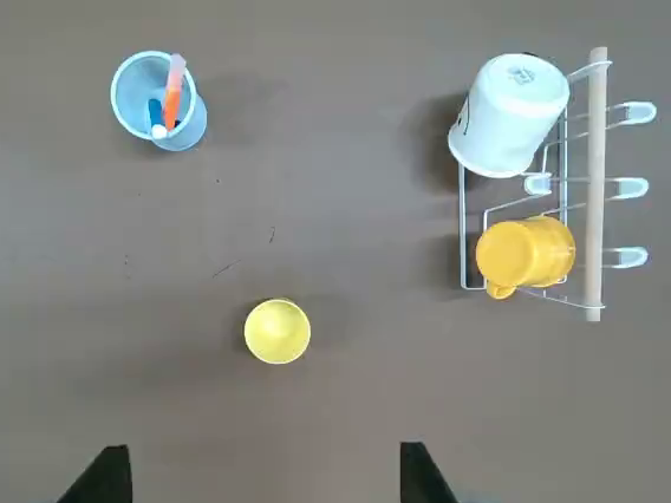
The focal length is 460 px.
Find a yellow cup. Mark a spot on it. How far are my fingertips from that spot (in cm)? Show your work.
Where the fingertips would meet: pixel (269, 445), depth ≈ 15.6 cm
Yellow cup: pixel (531, 253), depth ≈ 43.6 cm
Forward = object depth − fingertip depth = 43.6 − 15.6 = 28.0 cm
Right of the fingertips ≈ 23.5 cm
Down from the fingertips ≈ -8.5 cm
Distance = √(forward² + right² + down²) = √(28.0² + 23.5² + (-8.5)²) = 37.5 cm
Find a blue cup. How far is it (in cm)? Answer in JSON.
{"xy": [139, 82], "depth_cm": 50.1}
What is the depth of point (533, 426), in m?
0.628
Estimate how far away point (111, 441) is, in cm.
63.6
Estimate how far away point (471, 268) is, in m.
0.594
